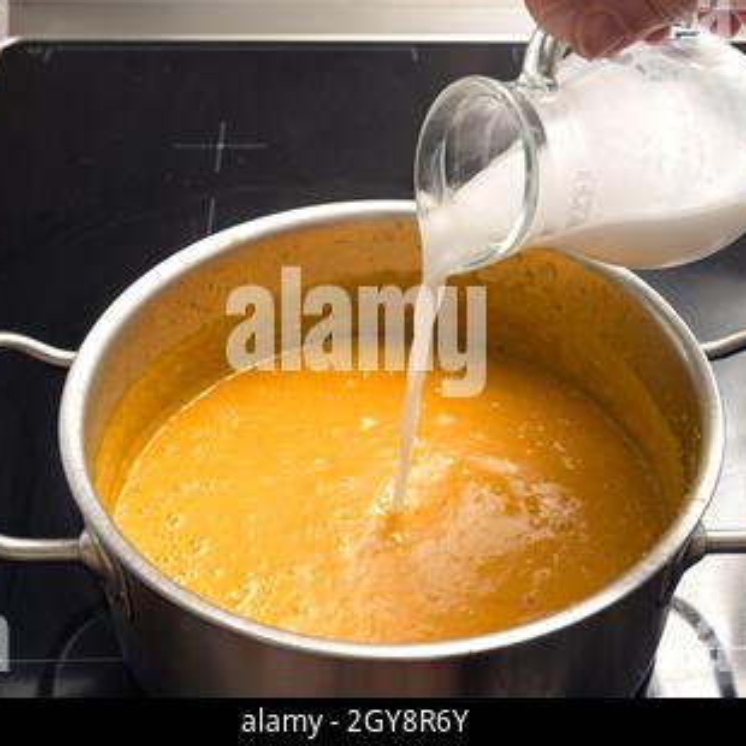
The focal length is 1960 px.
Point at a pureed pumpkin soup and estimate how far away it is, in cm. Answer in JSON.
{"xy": [333, 513], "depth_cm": 76.1}
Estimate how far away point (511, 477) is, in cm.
78.2
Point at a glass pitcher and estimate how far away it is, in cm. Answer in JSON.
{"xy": [600, 155], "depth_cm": 64.9}
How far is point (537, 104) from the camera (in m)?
0.655
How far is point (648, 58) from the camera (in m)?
0.675
